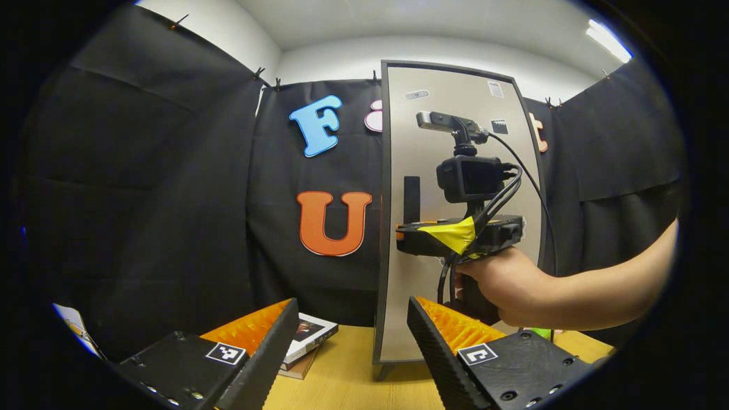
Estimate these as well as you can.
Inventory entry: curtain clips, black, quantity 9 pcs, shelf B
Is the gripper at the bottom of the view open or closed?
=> It is open.
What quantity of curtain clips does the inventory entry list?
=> 9 pcs
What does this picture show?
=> A fisheye view past two gripper jaws shows a hand holding a camera-topped device in front of a tall grey cabinet on a wooden table, with black curtains and colourful letters behind.
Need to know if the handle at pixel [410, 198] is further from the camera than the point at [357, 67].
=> no
